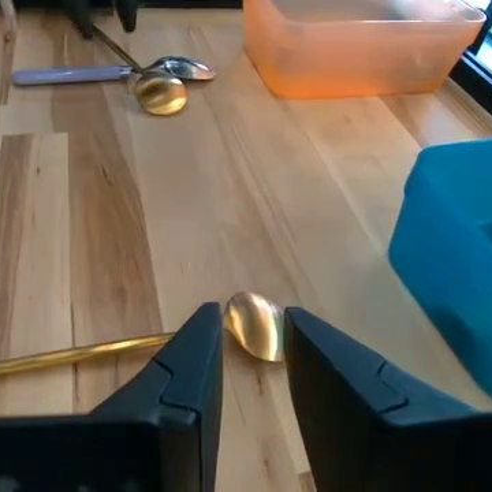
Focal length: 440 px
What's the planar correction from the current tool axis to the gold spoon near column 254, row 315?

0.6 cm right; 5.4 cm down

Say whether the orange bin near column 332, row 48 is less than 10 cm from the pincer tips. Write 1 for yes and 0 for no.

0

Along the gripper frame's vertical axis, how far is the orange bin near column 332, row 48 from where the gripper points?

8.0 cm up

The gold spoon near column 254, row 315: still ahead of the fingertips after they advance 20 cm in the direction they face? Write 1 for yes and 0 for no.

0

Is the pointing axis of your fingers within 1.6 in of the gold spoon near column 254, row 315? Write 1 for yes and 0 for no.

0

